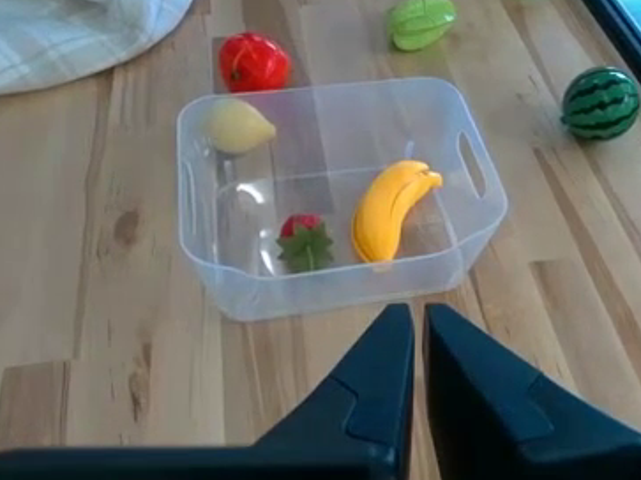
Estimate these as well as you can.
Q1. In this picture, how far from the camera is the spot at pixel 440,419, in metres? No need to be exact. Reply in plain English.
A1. From where the picture was taken, the spot at pixel 440,419 is about 0.09 m away.

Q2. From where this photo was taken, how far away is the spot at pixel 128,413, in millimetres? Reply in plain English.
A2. In camera coordinates, the spot at pixel 128,413 has a depth of 354 mm.

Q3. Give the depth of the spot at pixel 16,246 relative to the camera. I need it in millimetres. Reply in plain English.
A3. The spot at pixel 16,246 has a depth from the camera of 423 mm.

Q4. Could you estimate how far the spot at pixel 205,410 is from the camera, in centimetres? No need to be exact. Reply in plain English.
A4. The camera is separated from the spot at pixel 205,410 by 36 cm.

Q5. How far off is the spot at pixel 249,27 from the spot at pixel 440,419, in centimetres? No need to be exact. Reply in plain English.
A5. distance from the spot at pixel 440,419 to the spot at pixel 249,27 is roughly 55 cm

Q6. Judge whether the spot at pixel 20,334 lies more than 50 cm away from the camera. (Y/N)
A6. N

